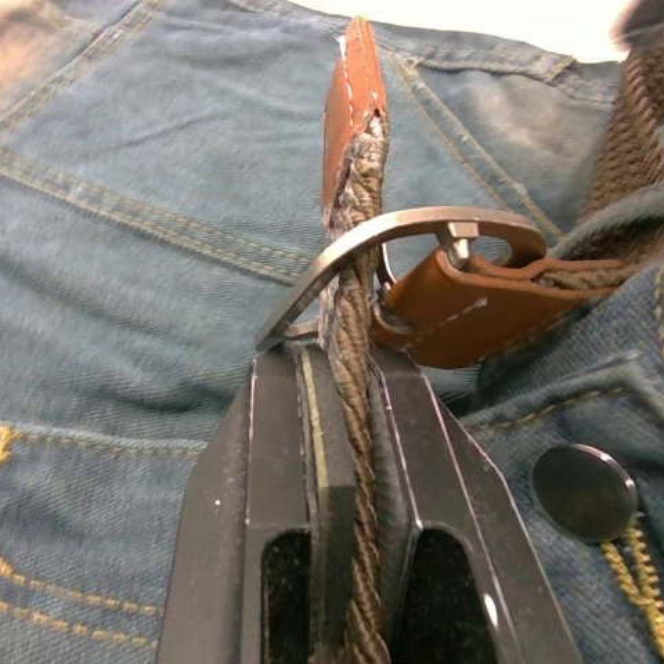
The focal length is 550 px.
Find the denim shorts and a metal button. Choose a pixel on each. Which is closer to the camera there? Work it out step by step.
Denim shorts: pixel (89, 234), depth: about 17.7 cm
Metal button: pixel (583, 490), depth: about 8.3 cm
Comparison: 8.3 < 17.7
Closer: metal button
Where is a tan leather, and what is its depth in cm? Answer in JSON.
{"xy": [461, 317], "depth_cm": 8.9}
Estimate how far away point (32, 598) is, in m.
0.112
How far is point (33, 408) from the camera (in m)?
0.136
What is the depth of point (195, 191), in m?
0.191
